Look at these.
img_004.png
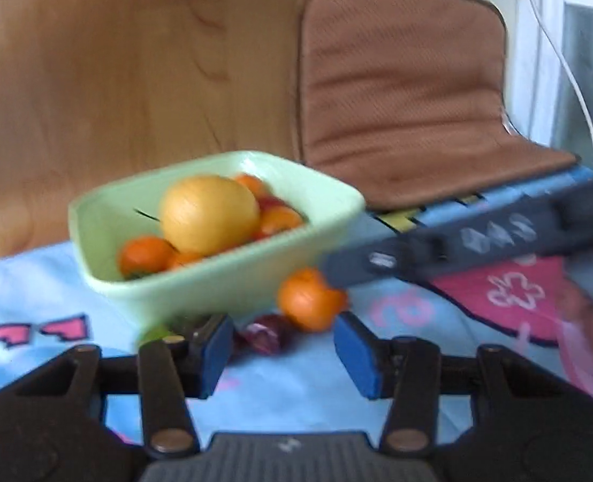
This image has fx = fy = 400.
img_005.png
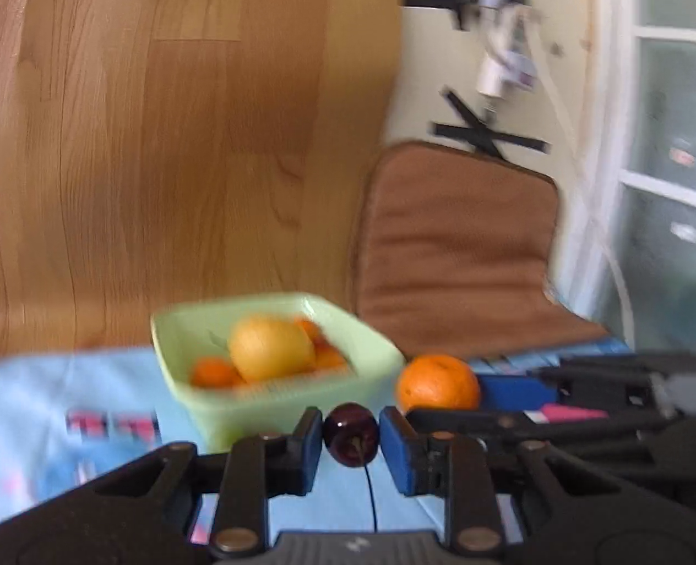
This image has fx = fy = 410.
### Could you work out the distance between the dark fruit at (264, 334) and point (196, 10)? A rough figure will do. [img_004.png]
0.31m

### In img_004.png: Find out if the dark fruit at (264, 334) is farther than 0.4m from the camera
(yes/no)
no

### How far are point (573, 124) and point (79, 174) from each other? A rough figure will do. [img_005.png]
0.73m

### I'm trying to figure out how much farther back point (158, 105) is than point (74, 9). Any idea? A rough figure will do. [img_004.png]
0.10m

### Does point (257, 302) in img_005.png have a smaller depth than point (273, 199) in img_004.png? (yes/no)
no

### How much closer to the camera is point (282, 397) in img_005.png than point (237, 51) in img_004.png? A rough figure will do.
0.13m

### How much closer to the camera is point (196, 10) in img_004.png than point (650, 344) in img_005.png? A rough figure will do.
0.22m

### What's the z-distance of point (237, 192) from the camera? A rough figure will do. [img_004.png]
0.26m

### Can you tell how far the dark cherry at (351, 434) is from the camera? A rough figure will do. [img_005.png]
0.14m

